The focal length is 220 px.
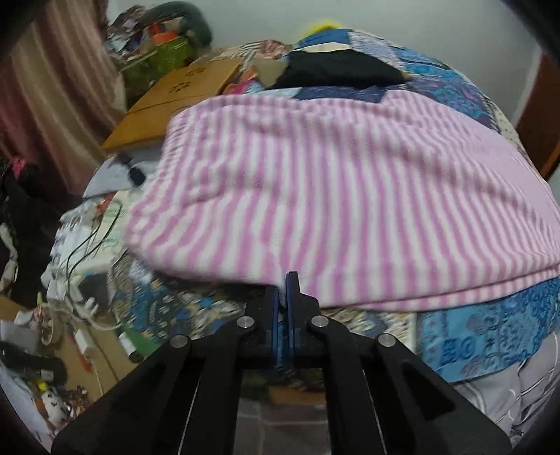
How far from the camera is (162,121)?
0.428 meters

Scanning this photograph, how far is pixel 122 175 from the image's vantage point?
1.530 feet

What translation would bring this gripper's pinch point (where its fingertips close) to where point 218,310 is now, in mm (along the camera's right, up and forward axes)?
(-40, -19, -5)

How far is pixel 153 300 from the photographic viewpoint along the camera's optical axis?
132 mm

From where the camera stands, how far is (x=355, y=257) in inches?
4.72

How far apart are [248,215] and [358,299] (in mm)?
87

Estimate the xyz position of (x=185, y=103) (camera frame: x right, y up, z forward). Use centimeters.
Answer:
(-25.4, 32.4, 46.1)

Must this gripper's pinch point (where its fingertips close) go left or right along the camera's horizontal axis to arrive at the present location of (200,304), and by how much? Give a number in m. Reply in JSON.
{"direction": "left", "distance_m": 0.053}

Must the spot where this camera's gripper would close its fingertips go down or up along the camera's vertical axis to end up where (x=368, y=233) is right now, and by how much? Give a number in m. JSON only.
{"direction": "up", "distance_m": 0.030}

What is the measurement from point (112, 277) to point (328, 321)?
0.190 metres

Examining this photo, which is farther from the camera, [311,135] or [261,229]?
[311,135]

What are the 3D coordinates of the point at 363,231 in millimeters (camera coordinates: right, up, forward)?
(52, -4, 128)

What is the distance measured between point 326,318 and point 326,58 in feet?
1.608

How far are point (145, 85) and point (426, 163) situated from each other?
1.730 m

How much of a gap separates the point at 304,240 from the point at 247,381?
0.097 m

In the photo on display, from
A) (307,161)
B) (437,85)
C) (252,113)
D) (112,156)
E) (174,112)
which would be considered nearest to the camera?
(307,161)

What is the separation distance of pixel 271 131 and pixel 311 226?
10.1cm

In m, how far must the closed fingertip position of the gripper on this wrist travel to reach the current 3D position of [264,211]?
0.047

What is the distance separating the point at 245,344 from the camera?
6.8cm

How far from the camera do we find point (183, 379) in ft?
0.166

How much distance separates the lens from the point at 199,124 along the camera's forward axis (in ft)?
0.591

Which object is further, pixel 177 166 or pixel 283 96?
pixel 283 96

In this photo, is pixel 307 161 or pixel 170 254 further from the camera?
pixel 307 161

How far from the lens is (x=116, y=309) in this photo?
0.452 feet

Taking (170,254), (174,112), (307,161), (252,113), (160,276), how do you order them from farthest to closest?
(174,112) > (252,113) > (307,161) > (160,276) > (170,254)

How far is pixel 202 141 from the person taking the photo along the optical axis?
0.172 m

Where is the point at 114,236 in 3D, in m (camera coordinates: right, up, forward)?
(-0.372, -0.025, 0.375)
